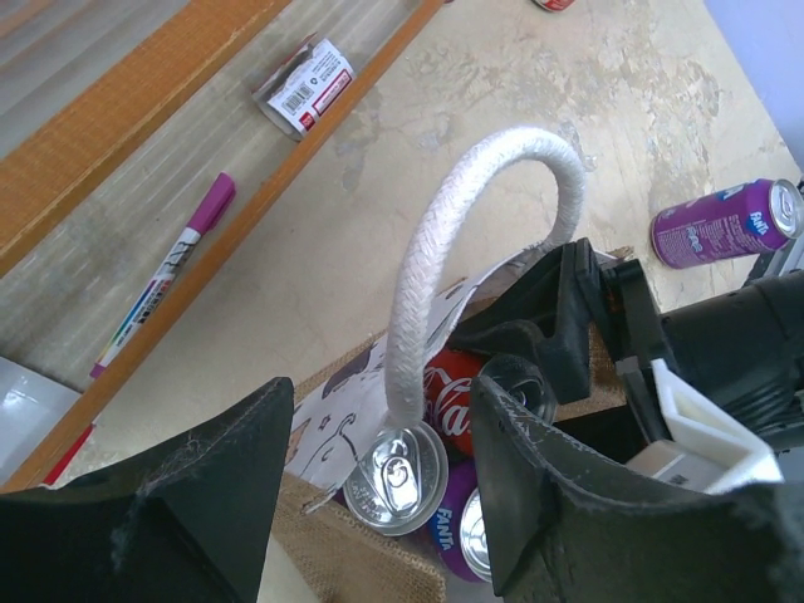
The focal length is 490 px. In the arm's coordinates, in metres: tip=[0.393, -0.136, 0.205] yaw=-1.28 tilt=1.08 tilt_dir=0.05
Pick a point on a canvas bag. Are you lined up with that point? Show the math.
Canvas bag: at (369, 392)
Spot straight below the gripper: (381, 387)
Offset right in the image ≈ 0.019 m (measured parallel to the ground, though from here the point appears left of the landing spot)
Offset up in the image ≈ 0.000 m
Image right, in the arm's axes = (cos(yaw), sin(yaw)) = (cos(-1.28), sin(-1.28)) = (0.287, -0.958)
Image up, in the arm's axes = (-sin(yaw), cos(yaw)) = (0.958, 0.287)
Move = offset right * image right + offset up * image up = 0.019 * (0.287, -0.958) + 0.000 * (0.958, 0.287) = (0.005, -0.018) m
Goal = tip + move = (0.393, -0.136) + (0.005, -0.018) = (0.398, -0.154) m
Length of the move = sqrt(0.005^2 + (-0.018)^2) = 0.019 m
Lined up (within 0.02 m)? 0.019 < 0.02, so yes
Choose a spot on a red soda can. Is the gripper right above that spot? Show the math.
Red soda can: at (450, 371)
Spot straight below the gripper: (381, 387)
Offset right in the image ≈ 0.068 m
Offset up in the image ≈ 0.011 m
Image right, in the arm's axes = (cos(yaw), sin(yaw)) = (cos(-1.28), sin(-1.28)) = (0.287, -0.958)
Image up, in the arm's axes = (-sin(yaw), cos(yaw)) = (0.958, 0.287)
Move = offset right * image right + offset up * image up = 0.068 * (0.287, -0.958) + 0.011 * (0.958, 0.287) = (0.030, -0.062) m
Goal = tip + move = (0.393, -0.136) + (0.030, -0.062) = (0.423, -0.198) m
Length of the move = sqrt(0.030^2 + (-0.062)^2) = 0.069 m
Lined up (within 0.02 m)? 0.069 >= 0.02, so no
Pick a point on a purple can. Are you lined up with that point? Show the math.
Purple can: at (749, 219)
Spot straight below the gripper: (381, 387)
Offset right in the image ≈ 0.376 m
Offset up in the image ≈ 0.151 m
Image right, in the arm's axes = (cos(yaw), sin(yaw)) = (cos(-1.28), sin(-1.28)) = (0.287, -0.958)
Image up, in the arm's axes = (-sin(yaw), cos(yaw)) = (0.958, 0.287)
Move = offset right * image right + offset up * image up = 0.376 * (0.287, -0.958) + 0.151 * (0.958, 0.287) = (0.253, -0.317) m
Goal = tip + move = (0.393, -0.136) + (0.253, -0.317) = (0.646, -0.453) m
Length of the move = sqrt(0.253^2 + (-0.317)^2) = 0.406 m
Lined up (within 0.02 m)? 0.406 >= 0.02, so no
